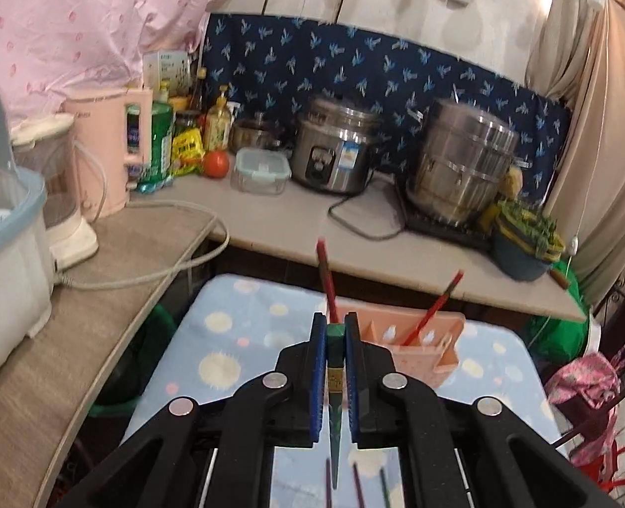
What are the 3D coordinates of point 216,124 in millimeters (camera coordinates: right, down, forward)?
(-308, -403, 874)

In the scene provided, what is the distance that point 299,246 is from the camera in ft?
2.099

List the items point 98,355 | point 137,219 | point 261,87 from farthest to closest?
1. point 261,87
2. point 137,219
3. point 98,355

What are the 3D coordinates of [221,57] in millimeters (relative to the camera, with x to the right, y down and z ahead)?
(-354, -721, 933)

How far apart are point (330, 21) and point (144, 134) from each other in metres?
0.838

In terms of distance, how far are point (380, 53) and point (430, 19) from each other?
0.955 ft

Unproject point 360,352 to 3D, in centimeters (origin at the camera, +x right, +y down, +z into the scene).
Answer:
(1.5, 3.2, 9.4)

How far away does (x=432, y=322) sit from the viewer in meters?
0.376

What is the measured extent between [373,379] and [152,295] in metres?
0.407

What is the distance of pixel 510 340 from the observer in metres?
0.553

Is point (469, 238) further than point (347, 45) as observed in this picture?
No

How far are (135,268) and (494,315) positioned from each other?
92.8 centimetres

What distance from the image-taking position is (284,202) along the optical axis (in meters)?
0.782

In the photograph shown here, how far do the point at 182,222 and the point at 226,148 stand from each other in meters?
0.470

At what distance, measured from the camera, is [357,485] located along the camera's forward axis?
293 millimetres

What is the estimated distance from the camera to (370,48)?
0.847m

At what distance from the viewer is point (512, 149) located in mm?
652

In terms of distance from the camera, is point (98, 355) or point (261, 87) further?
point (261, 87)

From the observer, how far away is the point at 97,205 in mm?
491

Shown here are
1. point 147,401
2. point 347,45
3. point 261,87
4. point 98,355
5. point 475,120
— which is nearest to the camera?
point 98,355

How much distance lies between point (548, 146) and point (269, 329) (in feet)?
3.740

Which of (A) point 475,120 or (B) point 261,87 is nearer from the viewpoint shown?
(A) point 475,120

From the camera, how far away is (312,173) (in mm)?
824
